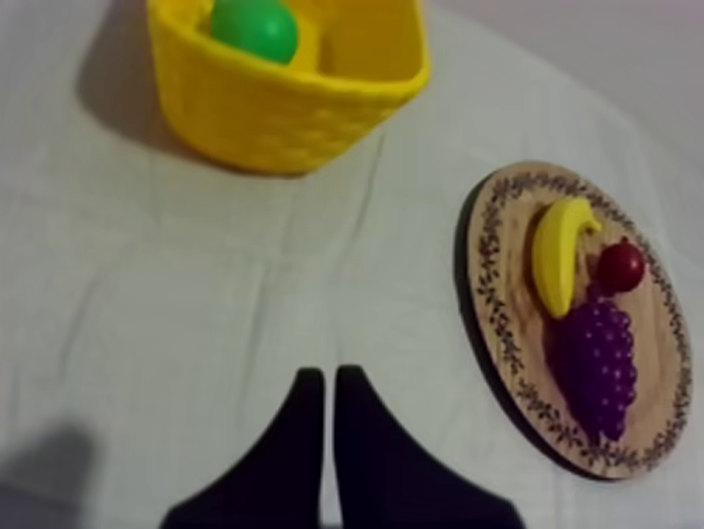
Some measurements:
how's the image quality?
It's soft and a bit blurry, with dim lighting.
Who's closer to the camera, the spot at pixel (0, 124) or the point at (255, 27)?
The spot at pixel (0, 124) sits closer.
I want to know how far the spot at pixel (678, 193) is from the camera. Give it in centimetres.
That's 72.9cm.
How far from the camera would you say the basket at (273, 127) is (centimetres)?
It's about 33.2cm away.
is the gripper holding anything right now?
No, it's empty.
Which is closest to the camera between the spot at pixel (590, 52) and the spot at pixel (30, 225)?
the spot at pixel (30, 225)
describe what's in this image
A gripper points down at a pale cloth surface with a yellow basket holding a green object and an oval wooden board with a toy banana, purple grapes and a small red fruit.
